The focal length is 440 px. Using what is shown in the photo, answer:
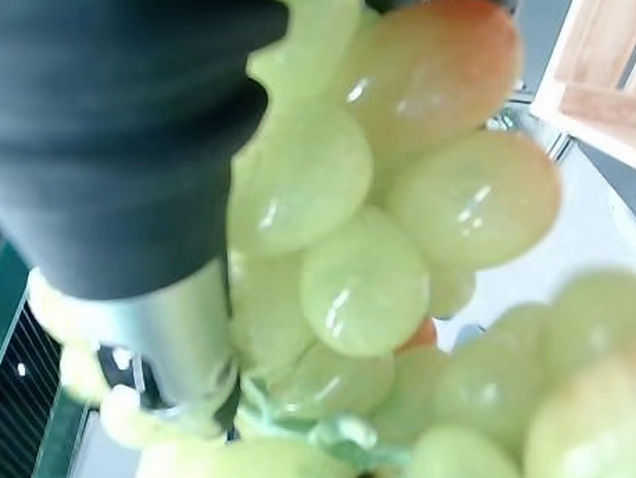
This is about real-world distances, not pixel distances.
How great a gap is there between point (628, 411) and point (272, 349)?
0.212ft

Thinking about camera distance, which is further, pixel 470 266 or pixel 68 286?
pixel 470 266

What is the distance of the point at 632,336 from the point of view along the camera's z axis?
0.279 ft

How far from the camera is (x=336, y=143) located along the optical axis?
9.1 cm

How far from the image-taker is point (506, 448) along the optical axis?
84 mm

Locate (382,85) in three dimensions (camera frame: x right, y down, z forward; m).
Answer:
(0.013, -0.032, 0.092)

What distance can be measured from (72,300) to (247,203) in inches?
1.38

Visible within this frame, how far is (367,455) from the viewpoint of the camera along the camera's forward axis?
0.322 ft

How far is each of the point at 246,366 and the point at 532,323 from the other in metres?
0.06

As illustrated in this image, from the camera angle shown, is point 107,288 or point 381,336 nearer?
point 107,288

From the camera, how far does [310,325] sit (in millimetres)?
96

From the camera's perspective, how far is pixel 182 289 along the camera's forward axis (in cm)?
6.9

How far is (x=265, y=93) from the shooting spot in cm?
6.4

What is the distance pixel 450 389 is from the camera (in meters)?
0.09

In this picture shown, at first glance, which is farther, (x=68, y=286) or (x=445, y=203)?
(x=445, y=203)

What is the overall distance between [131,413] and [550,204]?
9.1 centimetres

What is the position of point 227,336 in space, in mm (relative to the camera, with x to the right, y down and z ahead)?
(-17, 18, 84)

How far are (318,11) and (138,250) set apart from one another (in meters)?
0.06

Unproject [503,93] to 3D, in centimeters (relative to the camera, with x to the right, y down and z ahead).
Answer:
(3.8, -3.0, 9.0)

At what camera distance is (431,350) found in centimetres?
11.1
